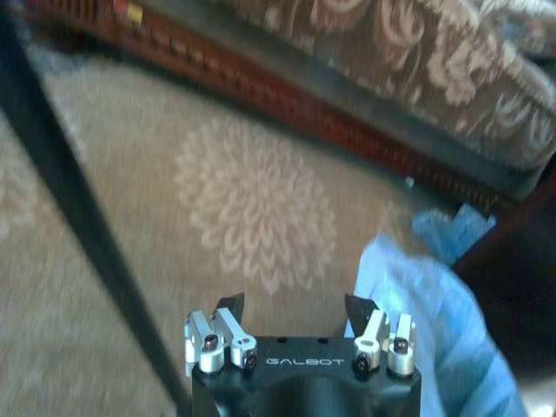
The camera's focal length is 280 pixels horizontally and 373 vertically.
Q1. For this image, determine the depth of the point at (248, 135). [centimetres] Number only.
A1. 83.1

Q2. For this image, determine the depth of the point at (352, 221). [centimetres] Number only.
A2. 84.8

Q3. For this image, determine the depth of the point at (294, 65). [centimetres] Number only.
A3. 72.0

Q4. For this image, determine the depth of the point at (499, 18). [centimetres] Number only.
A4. 93.6

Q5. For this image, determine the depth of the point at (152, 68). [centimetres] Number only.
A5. 78.2

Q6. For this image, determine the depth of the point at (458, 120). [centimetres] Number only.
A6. 77.9

